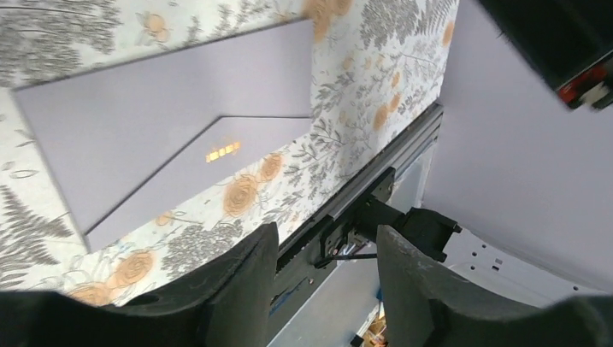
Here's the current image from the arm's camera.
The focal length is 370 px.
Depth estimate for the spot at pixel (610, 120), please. approximately 56.3 centimetres
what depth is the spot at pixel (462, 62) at approximately 66.6 centimetres
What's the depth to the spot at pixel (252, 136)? approximately 32.0 centimetres
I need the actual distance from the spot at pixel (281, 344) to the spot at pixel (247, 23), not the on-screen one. approximately 45.8 centimetres
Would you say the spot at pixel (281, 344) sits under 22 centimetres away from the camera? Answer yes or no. no
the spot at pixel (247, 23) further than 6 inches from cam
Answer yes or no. yes
